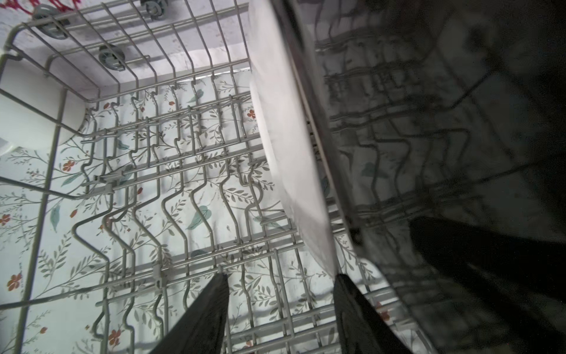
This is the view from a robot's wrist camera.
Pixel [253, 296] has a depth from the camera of 0.204 metres.
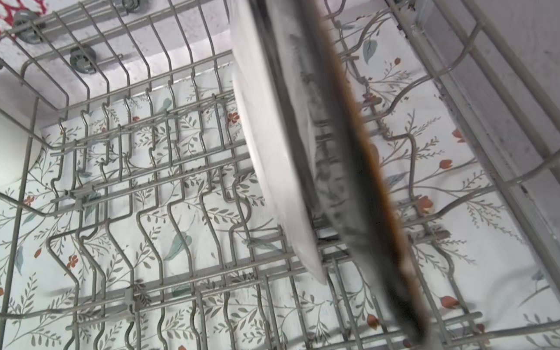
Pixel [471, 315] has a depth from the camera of 0.228 metres.
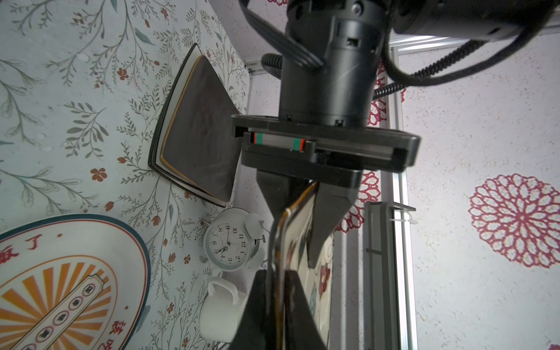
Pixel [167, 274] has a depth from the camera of 0.335 metres.
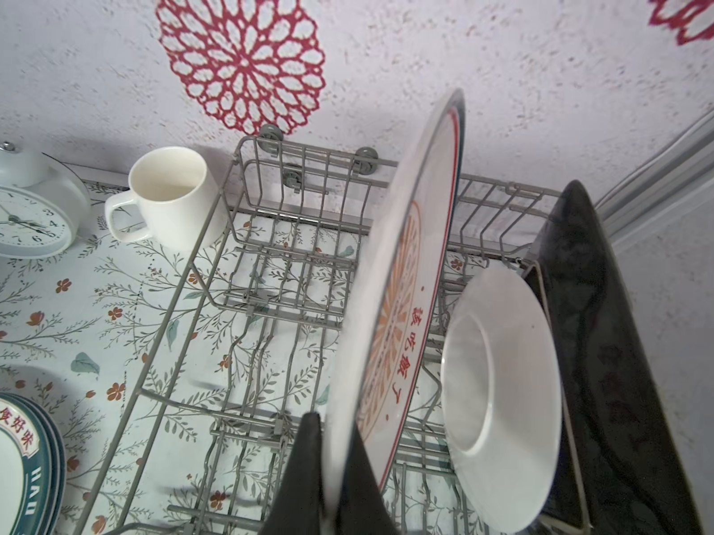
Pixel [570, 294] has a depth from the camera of 0.184 metres.
